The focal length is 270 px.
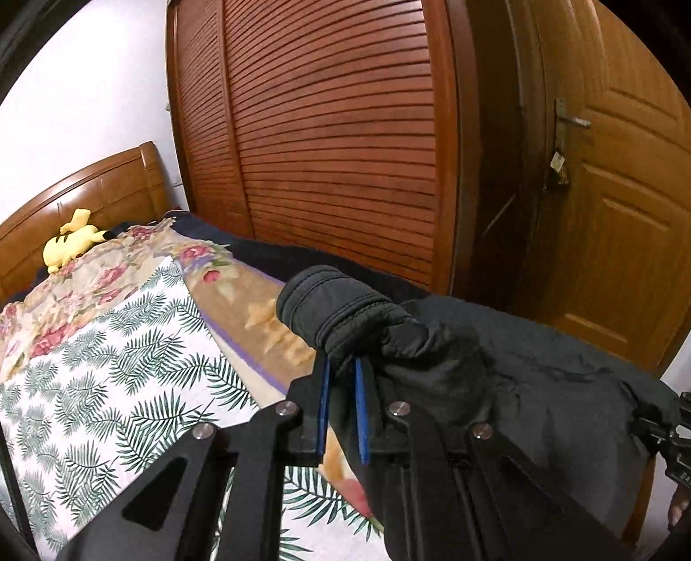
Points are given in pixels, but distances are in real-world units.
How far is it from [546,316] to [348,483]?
94.4 centimetres

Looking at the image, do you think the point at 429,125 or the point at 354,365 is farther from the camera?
the point at 429,125

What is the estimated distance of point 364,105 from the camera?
401mm

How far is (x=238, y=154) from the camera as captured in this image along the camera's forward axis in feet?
2.423

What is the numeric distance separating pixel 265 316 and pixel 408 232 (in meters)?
0.292

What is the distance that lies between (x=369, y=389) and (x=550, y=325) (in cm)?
104.7

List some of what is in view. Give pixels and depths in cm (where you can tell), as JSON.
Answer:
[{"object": "large black jacket", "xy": [544, 388]}, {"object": "bed", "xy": [104, 388]}, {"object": "yellow plush toy", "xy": [70, 245]}, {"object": "wooden door", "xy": [620, 212]}, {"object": "wooden headboard", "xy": [82, 190]}, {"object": "slatted wardrobe", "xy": [337, 146], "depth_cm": 48.7}]

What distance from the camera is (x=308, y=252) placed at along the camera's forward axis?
21.97 inches

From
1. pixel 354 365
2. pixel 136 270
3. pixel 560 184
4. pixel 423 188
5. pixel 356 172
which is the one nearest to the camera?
pixel 354 365

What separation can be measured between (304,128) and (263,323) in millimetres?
414

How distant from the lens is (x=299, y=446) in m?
0.065

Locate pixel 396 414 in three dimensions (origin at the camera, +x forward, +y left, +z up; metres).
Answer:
(0.075, -0.016, -0.041)

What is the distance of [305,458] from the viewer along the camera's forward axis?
0.207 ft

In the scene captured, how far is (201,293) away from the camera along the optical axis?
517 millimetres

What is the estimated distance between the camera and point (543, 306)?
0.790 metres

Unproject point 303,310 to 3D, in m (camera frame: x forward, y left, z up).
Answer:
(0.118, 0.019, -0.013)

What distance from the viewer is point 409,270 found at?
51.2 cm

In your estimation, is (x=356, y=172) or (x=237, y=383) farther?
(x=356, y=172)
